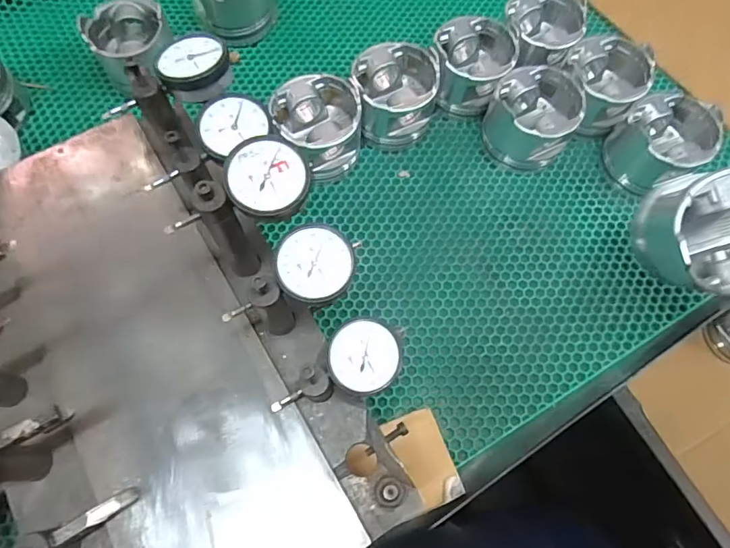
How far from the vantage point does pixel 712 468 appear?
0.86m

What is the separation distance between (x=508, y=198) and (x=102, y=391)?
482 mm

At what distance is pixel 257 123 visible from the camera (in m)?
0.37

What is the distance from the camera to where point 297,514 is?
0.34 m

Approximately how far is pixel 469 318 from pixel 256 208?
1.005ft

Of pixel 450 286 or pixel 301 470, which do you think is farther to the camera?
pixel 450 286

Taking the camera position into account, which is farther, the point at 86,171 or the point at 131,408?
the point at 86,171

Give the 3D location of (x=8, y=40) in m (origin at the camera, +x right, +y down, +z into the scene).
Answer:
(-0.539, -0.353, 0.730)

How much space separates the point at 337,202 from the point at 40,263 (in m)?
0.31

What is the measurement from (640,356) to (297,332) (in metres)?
0.38

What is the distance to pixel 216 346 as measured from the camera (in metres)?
0.38

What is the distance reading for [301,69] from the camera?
677 millimetres

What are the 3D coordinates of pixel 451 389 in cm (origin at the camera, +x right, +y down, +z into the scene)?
(9.0, 12.1, 50.4)

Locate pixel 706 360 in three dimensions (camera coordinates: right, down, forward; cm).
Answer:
(60.8, 15.3, 85.9)

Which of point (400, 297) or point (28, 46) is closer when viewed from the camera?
point (400, 297)

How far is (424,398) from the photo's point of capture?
1.635ft

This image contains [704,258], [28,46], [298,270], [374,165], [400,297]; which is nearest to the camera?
[298,270]

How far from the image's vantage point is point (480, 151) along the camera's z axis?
0.63 meters

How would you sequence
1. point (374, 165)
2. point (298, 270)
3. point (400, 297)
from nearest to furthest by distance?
point (298, 270)
point (400, 297)
point (374, 165)

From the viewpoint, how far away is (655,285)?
568 mm

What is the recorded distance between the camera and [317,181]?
598 millimetres

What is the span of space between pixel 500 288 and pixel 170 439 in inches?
14.72

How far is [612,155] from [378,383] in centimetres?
45.7
